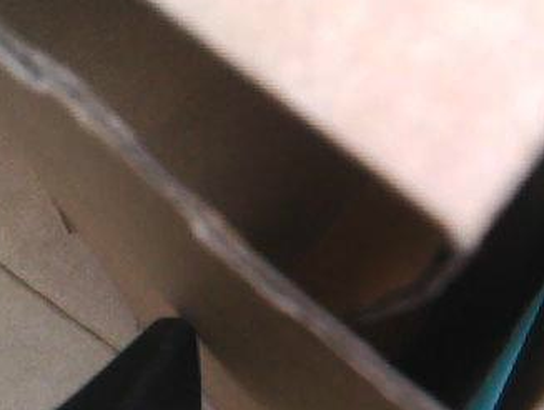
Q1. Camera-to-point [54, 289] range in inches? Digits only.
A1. 10.1

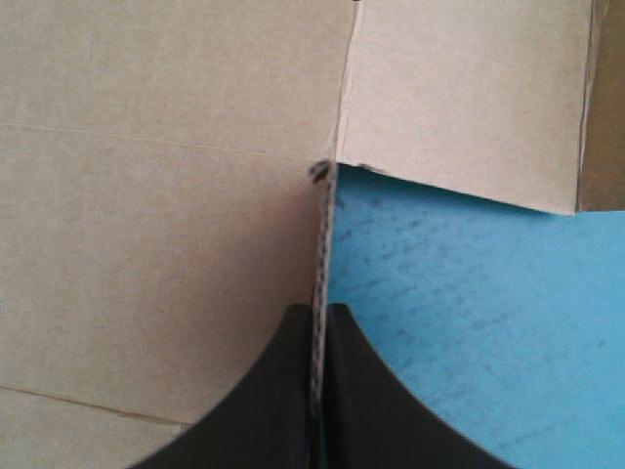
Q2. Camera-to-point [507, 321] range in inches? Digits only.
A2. 7.9

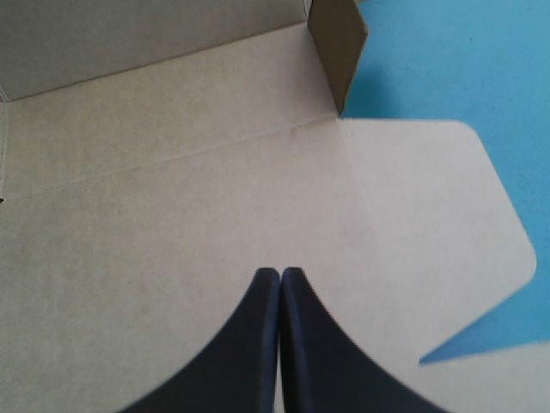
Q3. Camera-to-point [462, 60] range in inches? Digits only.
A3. 16.9

